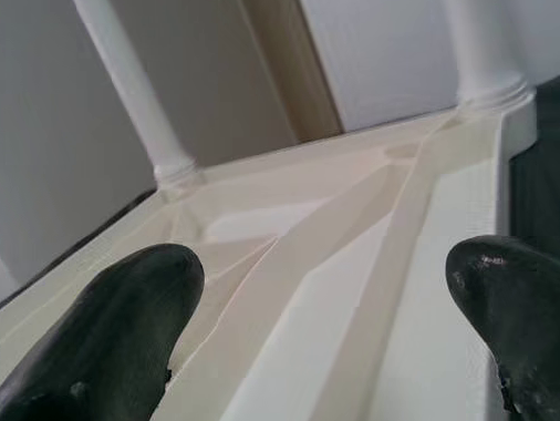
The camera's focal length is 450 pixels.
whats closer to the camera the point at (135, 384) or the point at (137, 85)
It's the point at (135, 384).

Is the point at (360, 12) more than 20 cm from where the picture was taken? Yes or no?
yes

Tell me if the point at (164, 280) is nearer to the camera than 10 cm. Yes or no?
yes

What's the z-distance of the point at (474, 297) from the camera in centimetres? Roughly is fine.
About 9 cm from the camera.

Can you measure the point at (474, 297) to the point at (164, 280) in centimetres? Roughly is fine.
Around 6 cm, point to point.

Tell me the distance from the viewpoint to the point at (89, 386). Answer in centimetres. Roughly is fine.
6 cm or so.

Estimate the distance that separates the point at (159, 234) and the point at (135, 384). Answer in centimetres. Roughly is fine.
Straight line: 36 cm.

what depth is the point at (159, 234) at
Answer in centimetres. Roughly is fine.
That's 42 cm.

